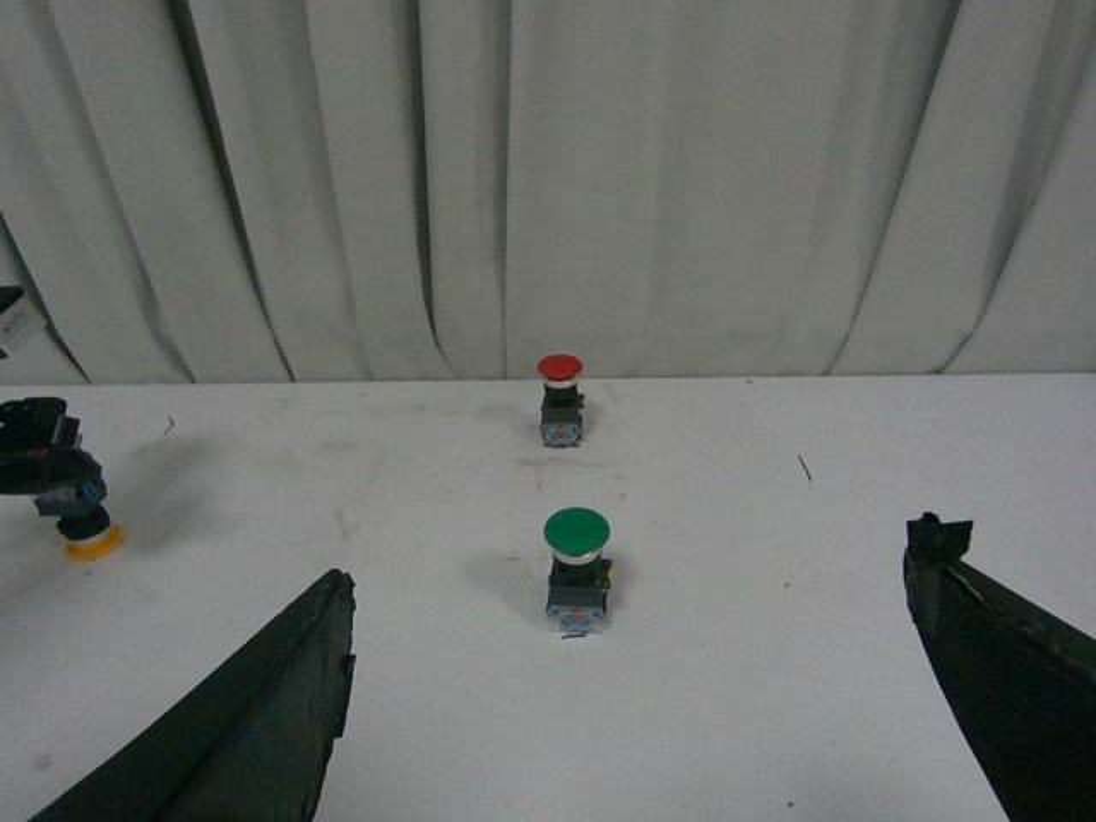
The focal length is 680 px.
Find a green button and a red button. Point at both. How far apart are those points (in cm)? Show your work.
Green button: pixel (576, 531), depth ≈ 39.5 cm
Red button: pixel (560, 367), depth ≈ 57.7 cm
Difference across the image ≈ 10.9 cm
Depth difference = 57.7 - 39.5 = 18.2 cm
Total distance = sqrt(difference across the image^2 + depth difference^2) = sqrt(10.9^2 + 18.2^2) = 21.2 cm
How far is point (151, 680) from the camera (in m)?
0.40
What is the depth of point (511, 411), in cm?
66.2
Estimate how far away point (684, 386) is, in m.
0.70
